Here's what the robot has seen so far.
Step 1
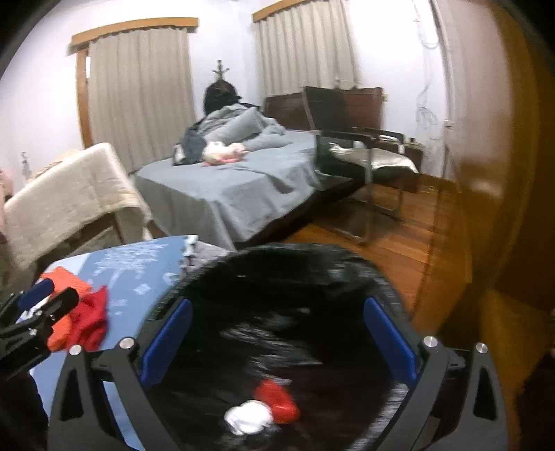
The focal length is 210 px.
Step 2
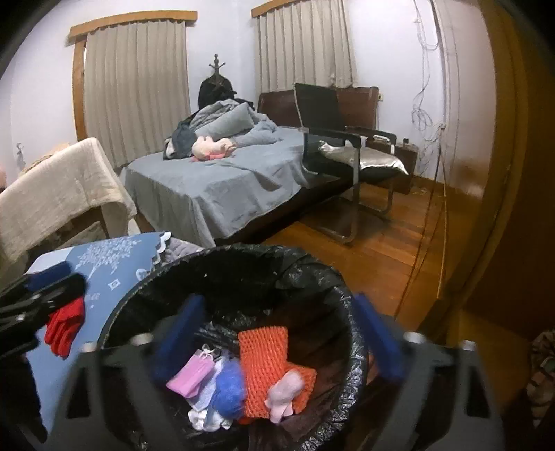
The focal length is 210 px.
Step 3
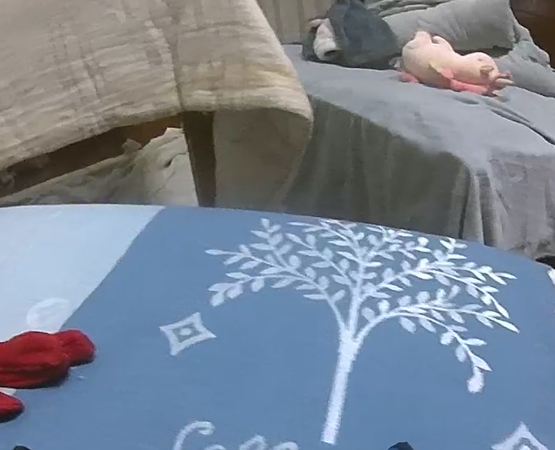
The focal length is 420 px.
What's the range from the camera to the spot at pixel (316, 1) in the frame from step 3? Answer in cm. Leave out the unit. 256.5
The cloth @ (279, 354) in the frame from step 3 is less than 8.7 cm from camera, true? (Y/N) N
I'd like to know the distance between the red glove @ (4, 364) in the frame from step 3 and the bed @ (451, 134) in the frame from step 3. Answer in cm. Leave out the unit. 76.2
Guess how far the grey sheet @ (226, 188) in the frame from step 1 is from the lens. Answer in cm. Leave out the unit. 91.1
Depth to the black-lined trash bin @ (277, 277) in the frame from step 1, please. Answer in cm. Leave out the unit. 35.6
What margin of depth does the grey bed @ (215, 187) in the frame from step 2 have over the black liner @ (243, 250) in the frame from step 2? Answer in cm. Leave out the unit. 56.5
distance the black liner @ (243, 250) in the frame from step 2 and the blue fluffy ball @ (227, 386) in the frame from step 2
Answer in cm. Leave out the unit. 21.1
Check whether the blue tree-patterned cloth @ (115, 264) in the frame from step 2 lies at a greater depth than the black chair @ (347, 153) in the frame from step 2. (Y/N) N
